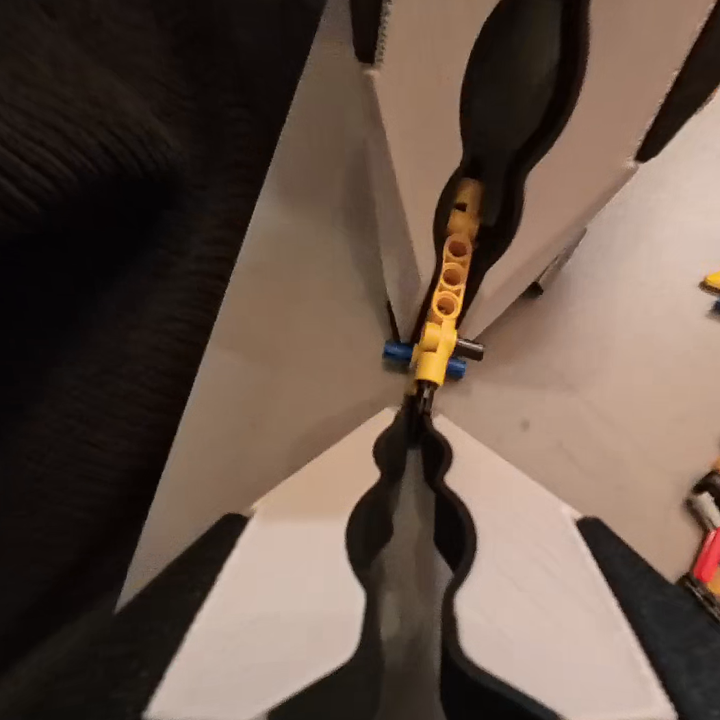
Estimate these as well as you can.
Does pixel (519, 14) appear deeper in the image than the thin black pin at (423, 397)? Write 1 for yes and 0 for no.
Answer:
1
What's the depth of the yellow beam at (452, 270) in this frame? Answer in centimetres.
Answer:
14.6 centimetres.
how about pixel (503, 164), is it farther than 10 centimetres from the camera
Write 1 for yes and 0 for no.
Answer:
1
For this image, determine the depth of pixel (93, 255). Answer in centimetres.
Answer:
19.0 centimetres.
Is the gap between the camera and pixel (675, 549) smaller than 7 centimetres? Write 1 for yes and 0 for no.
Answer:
0
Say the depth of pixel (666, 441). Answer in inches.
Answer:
5.8 inches.
